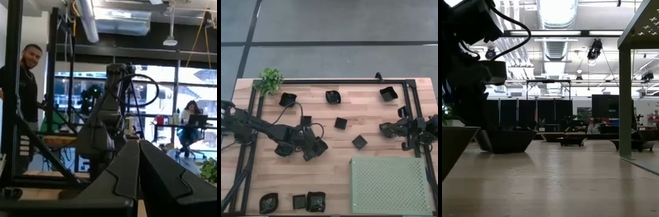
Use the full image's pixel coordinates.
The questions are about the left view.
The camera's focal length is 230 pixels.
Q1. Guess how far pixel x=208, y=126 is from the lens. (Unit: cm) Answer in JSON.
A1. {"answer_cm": 438.7}

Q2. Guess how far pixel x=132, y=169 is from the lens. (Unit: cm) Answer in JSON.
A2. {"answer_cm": 7.6}

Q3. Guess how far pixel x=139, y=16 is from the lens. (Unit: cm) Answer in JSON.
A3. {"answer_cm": 394.3}

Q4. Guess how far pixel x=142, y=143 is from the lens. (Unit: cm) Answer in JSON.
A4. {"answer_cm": 10.4}

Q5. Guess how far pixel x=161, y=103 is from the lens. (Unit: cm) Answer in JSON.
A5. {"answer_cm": 465.2}

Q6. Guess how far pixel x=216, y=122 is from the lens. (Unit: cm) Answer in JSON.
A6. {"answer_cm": 457.9}

